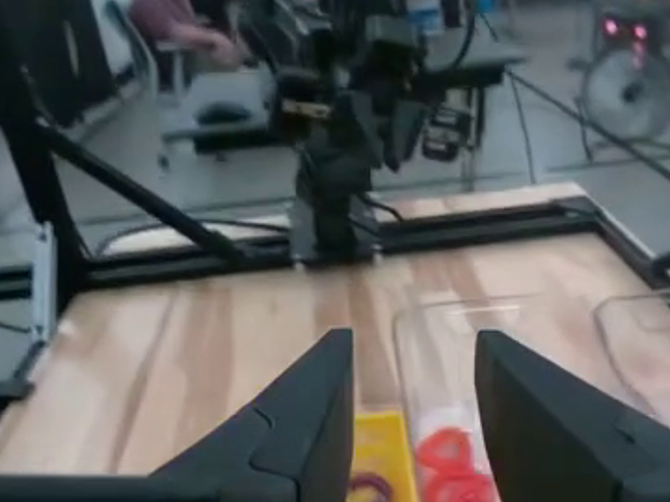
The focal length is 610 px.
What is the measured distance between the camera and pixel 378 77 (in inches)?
21.30

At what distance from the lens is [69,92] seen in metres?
4.284

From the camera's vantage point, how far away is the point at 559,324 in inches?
25.77

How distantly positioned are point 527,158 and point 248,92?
7.547 ft

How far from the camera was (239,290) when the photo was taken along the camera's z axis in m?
0.794

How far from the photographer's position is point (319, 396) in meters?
0.078

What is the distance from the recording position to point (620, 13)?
430.8 cm

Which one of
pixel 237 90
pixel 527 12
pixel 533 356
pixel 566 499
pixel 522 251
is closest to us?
pixel 566 499

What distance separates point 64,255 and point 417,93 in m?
0.519

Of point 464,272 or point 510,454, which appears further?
point 464,272

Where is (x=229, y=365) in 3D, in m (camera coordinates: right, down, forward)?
(-0.112, 0.123, 0.655)

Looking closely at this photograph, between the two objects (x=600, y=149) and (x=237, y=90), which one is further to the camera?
(x=600, y=149)

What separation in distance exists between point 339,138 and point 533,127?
3.587 meters

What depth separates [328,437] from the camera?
0.075m

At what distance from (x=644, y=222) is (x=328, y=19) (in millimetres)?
2653

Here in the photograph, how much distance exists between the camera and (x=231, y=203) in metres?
3.311

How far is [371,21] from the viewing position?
52.8cm

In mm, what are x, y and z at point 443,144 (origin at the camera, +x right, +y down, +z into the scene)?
(105, -103, 576)

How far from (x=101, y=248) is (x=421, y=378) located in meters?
0.566

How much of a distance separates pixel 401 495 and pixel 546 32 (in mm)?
4789

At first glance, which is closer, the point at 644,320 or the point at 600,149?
the point at 644,320

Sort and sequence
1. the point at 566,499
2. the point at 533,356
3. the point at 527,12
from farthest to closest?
the point at 527,12
the point at 533,356
the point at 566,499

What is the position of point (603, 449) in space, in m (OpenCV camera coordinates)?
(0.029, 0.021, 0.063)
